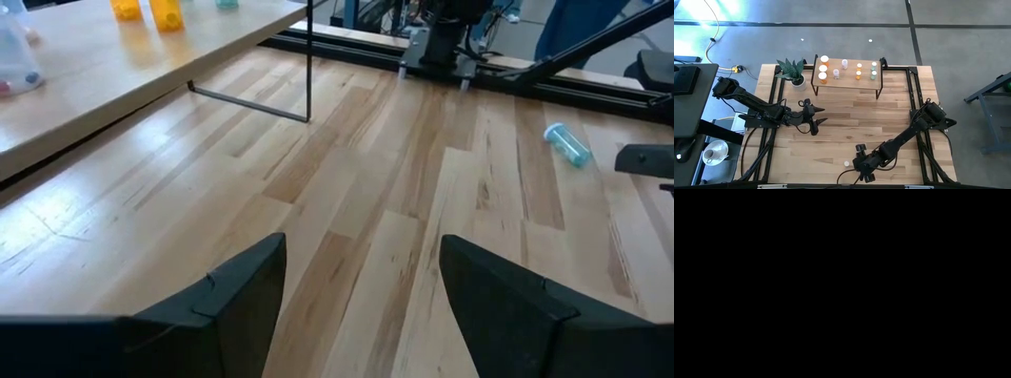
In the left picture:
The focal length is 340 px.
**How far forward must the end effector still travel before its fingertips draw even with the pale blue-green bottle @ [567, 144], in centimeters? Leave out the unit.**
33.2

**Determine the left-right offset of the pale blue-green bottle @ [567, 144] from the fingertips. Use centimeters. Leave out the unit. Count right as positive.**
28.1

